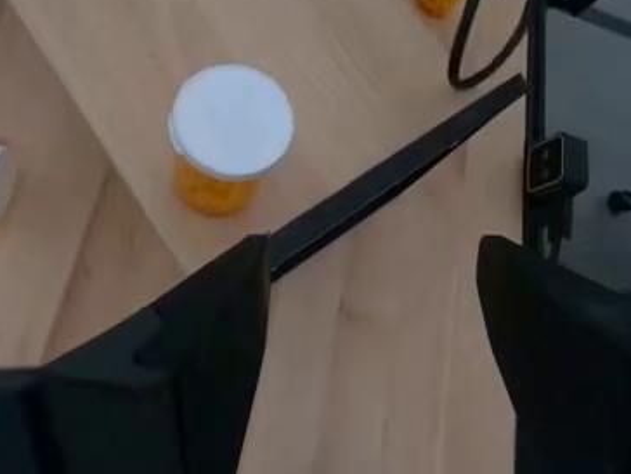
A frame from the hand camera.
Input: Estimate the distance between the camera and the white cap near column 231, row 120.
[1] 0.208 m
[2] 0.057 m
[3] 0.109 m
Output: [1]
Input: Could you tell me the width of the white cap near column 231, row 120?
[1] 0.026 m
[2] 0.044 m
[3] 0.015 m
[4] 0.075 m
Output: [2]
